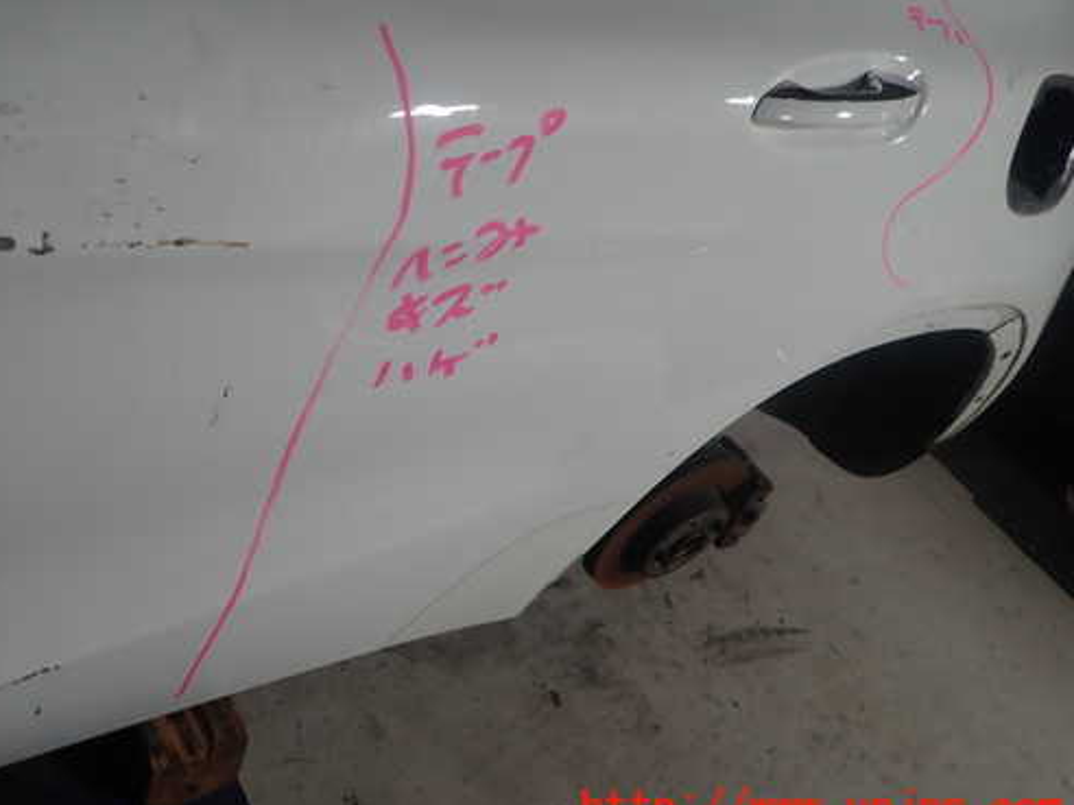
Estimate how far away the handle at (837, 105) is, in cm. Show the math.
Edge pixels: (758, 99), (924, 104)
Real span ≈ 12.9 cm
Span in pixels = √((924 - 758)² + (104 - 99)²) = 166 px
Focal length ≈ 950 px
Depth = focal length · real span / span in pixels = 950 · 12.9 / 166 = 73.8 cm
